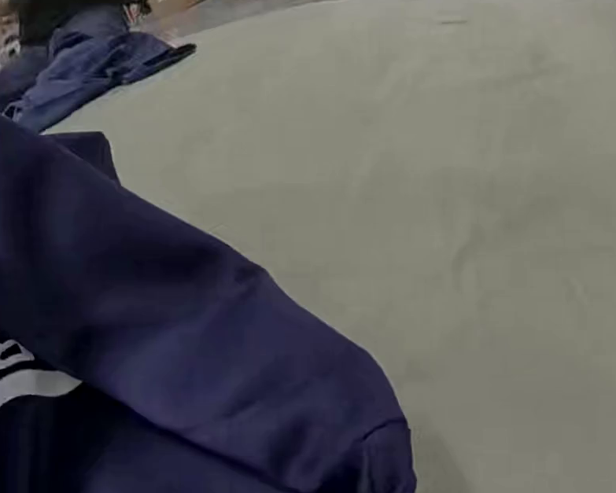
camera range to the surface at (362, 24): 51.9cm.
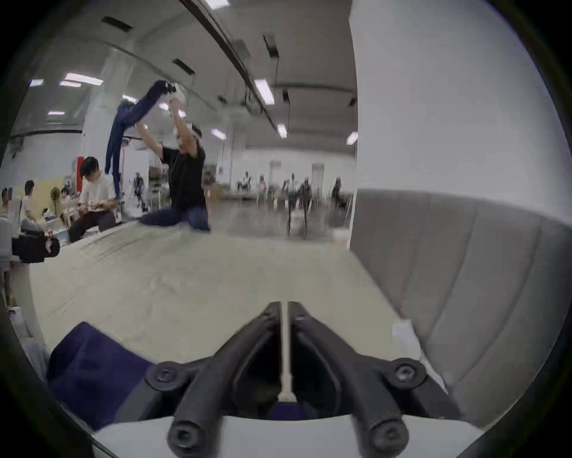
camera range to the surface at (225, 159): 873.1cm.
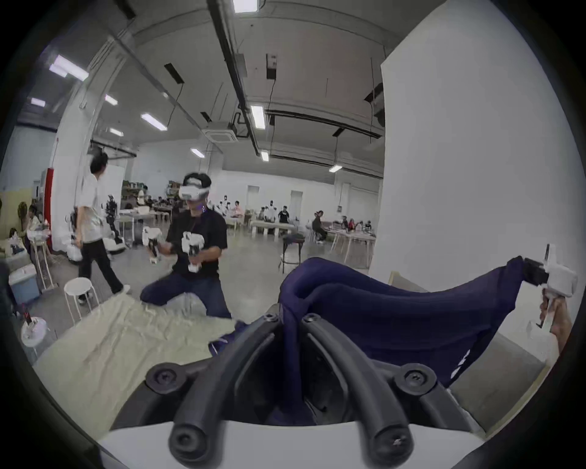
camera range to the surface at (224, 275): 272.5cm.
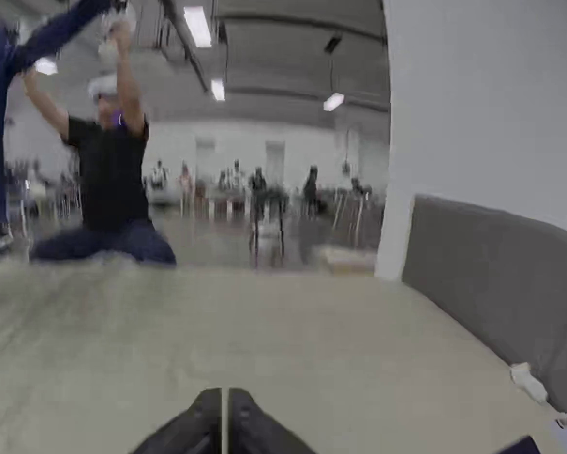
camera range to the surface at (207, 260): 288.8cm.
